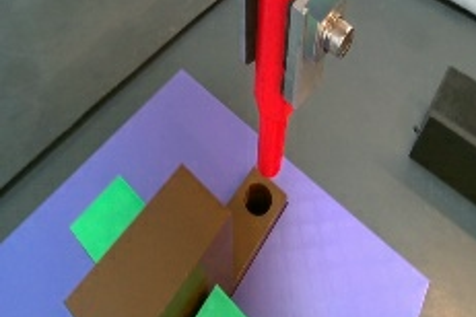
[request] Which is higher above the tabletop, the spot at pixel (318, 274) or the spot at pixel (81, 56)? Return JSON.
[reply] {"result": "spot at pixel (318, 274)"}
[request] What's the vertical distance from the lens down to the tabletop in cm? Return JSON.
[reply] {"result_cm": 25.6}
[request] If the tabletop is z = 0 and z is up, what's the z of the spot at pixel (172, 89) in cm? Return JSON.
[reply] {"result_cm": 5.4}
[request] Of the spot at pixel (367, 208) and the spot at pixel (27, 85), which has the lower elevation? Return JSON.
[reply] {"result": "spot at pixel (367, 208)"}
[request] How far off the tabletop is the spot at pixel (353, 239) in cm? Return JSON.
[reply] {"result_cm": 5.4}
